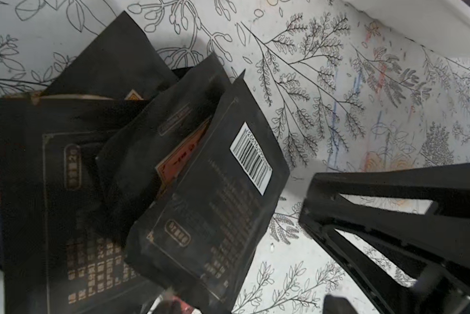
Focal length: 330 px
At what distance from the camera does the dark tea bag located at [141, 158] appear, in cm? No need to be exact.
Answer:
12
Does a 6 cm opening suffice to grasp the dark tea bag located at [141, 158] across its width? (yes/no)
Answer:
Yes
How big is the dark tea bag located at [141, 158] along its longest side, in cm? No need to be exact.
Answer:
8
